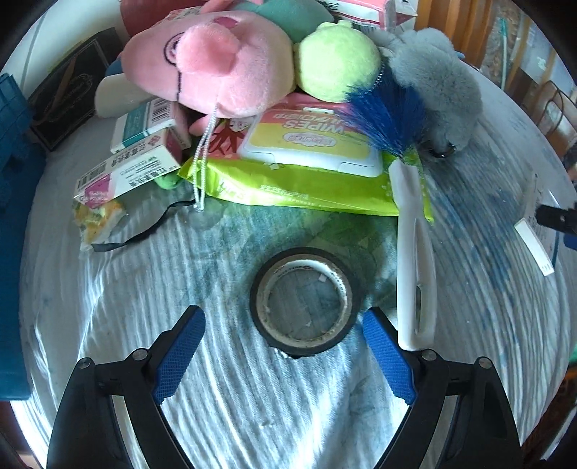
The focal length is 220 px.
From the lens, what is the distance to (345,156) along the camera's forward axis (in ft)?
0.432

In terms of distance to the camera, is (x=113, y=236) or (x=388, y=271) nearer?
(x=388, y=271)

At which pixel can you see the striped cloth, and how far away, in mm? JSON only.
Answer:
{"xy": [152, 281], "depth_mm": 148}

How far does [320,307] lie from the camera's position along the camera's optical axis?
5.21 inches

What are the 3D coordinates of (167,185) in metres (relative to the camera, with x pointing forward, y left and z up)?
(0.168, 0.101, 0.053)

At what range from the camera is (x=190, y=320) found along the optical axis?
0.096 metres

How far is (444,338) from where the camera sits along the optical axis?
0.116 meters

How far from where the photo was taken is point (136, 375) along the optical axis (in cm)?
5.5

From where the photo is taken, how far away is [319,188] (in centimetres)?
13.1

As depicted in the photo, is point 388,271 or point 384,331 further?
point 388,271

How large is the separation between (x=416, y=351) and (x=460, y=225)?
13.3 cm

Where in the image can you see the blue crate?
(14, 202)

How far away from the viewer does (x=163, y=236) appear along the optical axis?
6.36 inches

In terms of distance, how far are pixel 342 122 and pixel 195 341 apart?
0.173m

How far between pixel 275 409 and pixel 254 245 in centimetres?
11.0

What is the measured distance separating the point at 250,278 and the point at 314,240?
5.0 cm

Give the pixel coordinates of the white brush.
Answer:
(415, 253)

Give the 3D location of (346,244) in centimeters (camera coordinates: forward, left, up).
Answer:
(14.5, -4.1, 0.1)

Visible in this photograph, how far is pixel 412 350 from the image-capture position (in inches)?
2.81
